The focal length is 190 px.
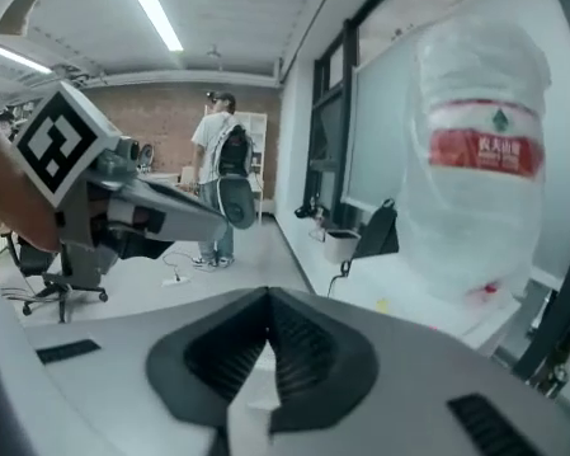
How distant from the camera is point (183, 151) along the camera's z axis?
3000 mm

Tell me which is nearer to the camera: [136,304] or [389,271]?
[389,271]

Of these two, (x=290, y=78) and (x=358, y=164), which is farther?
(x=290, y=78)

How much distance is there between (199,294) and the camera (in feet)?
4.73

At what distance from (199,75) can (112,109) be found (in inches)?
76.64

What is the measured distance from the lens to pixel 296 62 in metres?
2.16

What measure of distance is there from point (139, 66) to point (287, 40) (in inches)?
108.84

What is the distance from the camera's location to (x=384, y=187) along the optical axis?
129.4 cm

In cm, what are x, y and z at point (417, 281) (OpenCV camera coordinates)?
(24.3, 10.6, 32.0)

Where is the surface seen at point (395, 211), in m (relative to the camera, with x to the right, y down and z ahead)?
(0.604, -0.074, 0.969)

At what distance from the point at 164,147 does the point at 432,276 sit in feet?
12.77

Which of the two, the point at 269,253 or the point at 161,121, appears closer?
the point at 269,253

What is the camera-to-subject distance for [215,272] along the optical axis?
1.76 m

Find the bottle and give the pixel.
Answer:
(479, 160)

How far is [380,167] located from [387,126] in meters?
0.31

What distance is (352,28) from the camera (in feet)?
4.13

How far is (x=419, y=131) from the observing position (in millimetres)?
253

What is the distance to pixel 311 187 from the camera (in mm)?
2611
